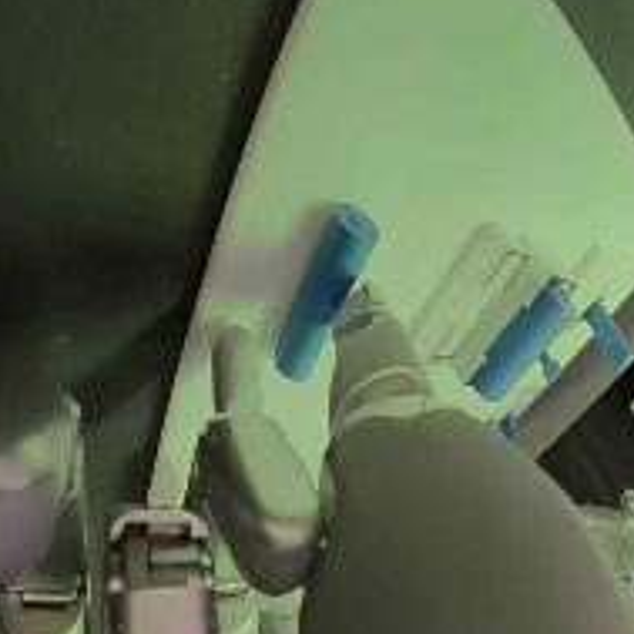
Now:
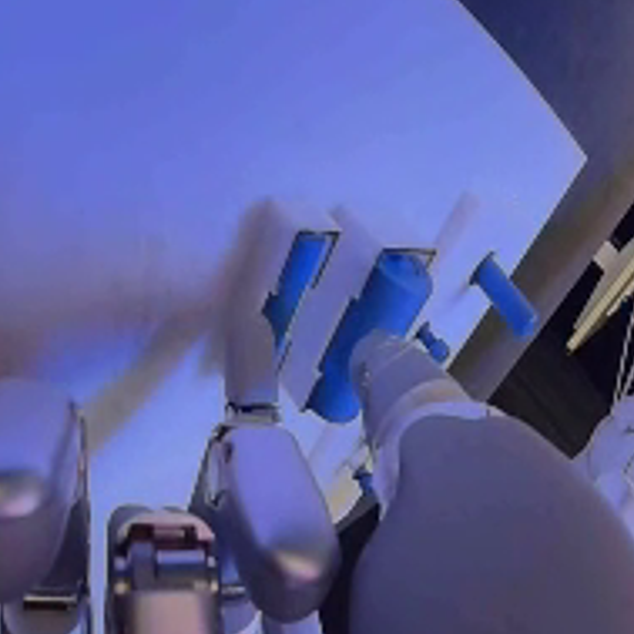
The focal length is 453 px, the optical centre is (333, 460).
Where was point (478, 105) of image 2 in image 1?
[616, 182]
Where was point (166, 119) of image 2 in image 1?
[463, 151]
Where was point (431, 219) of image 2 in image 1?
[569, 255]
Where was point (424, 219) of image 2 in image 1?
[564, 254]
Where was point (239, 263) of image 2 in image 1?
[461, 258]
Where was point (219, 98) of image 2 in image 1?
[491, 148]
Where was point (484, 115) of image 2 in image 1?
[619, 189]
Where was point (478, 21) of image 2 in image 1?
[629, 124]
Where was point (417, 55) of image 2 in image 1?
[591, 143]
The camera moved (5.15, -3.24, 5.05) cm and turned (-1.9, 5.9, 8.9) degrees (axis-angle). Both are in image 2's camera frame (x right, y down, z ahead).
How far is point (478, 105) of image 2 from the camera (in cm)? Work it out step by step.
Match in image 1: (616, 182)
Lens distortion: too large to triangulate
Estimated depth ≈ 15.2 cm
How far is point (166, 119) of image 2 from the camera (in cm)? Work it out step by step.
Match in image 1: (463, 151)
Lens distortion: too large to triangulate
Estimated depth ≈ 8.2 cm
